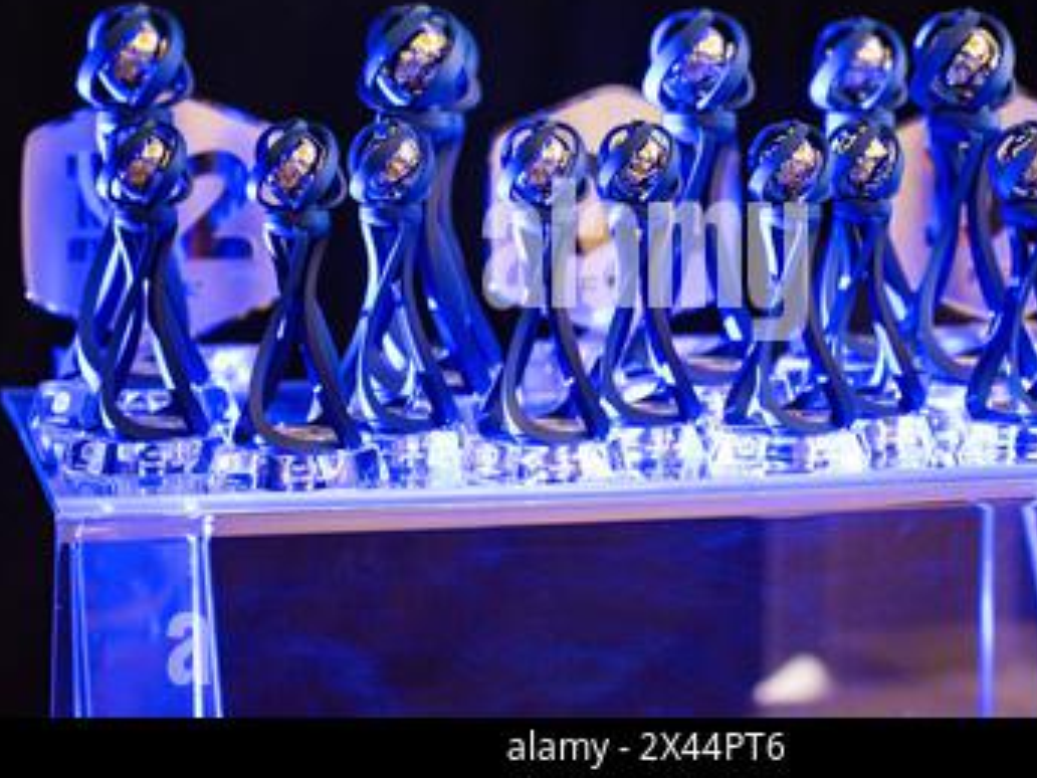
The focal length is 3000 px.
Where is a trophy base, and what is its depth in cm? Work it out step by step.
Location: (107, 450)
Opposite edges: (31, 417), (206, 462)
Apparent span = sqrt((206 - 31)**2 + (462 - 417)**2) = 181 px
Real span ~ 13.7 cm
Depth = focal length * real span / apparent span = 3000 * 13.7 / 181 = 227.1 cm
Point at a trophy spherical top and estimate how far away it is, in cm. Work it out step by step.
Location: (134, 58)
Opposite edges: (76, 79), (185, 43)
Apparent span = sqrt((185 - 76)**2 + (79 - 43)**2) = 115 px
Real span ~ 8.9 cm
Depth = focal length * real span / apparent span = 3000 * 8.9 / 115 = 232.2 cm
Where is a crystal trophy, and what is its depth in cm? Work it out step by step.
Location: (435, 110)
Opposite edges: (411, 4), (471, 396)
Apparent span = sqrt((471 - 411)**2 + (396 - 4)**2) = 397 px
Real span ~ 31.3 cm
Depth = focal length * real span / apparent span = 3000 * 31.3 / 397 = 236.5 cm
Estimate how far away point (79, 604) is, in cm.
212.9
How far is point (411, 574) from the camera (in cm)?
221.9
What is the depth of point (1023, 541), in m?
2.375
